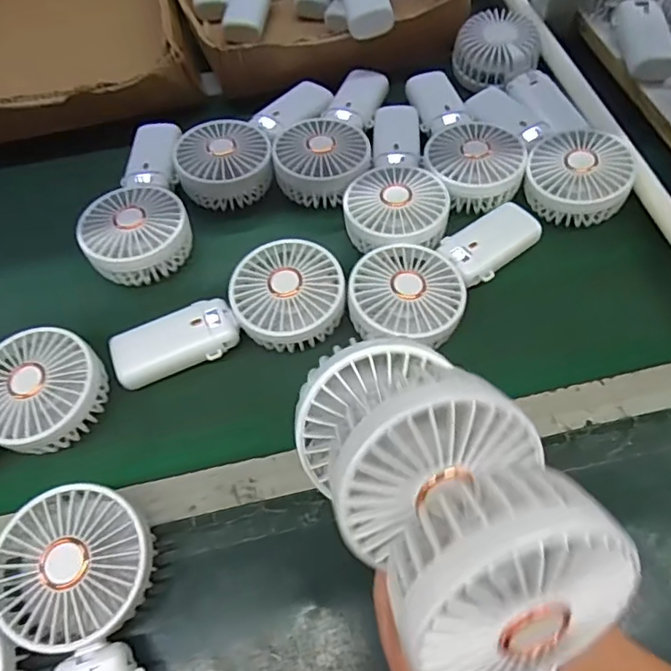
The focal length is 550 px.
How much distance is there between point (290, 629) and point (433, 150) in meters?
0.393

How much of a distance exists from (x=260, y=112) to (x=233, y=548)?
396 millimetres

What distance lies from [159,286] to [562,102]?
1.378 feet

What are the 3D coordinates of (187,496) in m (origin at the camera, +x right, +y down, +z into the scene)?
(-0.102, 0.111, 0.379)

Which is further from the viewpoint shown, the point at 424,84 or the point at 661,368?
the point at 424,84

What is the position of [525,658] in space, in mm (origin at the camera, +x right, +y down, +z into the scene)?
(66, 113, 193)

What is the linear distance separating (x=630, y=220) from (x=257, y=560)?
1.343ft

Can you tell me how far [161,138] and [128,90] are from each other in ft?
0.197

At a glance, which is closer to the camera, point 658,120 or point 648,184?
point 648,184

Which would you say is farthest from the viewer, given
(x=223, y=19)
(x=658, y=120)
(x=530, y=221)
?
(x=223, y=19)

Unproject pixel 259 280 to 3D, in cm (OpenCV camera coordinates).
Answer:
(-5.9, -4.3, 42.7)

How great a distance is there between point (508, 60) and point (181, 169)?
1.121ft

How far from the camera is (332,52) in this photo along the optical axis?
0.558 meters

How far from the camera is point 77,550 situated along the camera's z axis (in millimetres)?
313

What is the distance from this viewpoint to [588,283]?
0.472 meters

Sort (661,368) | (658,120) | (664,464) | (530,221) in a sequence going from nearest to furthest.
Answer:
(664,464), (661,368), (530,221), (658,120)

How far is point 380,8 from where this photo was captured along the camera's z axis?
0.528m

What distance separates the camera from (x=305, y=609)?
0.339 m

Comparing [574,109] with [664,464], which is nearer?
[664,464]

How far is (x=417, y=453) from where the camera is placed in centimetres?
23.6

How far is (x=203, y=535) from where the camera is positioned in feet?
1.186

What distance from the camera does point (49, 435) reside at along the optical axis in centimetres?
37.6

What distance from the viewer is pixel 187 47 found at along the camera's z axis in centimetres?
59.3
